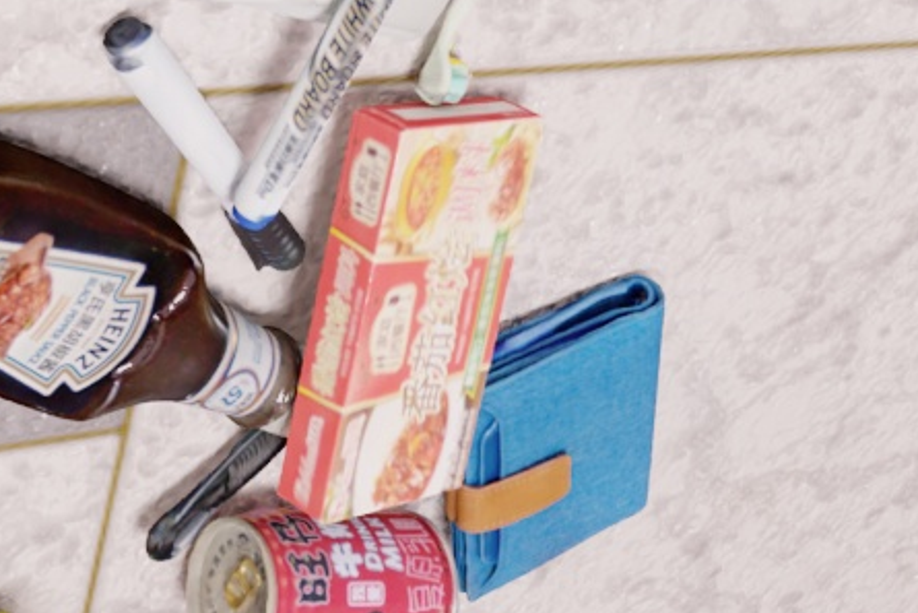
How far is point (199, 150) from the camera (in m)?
0.629
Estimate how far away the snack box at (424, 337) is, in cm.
68.3
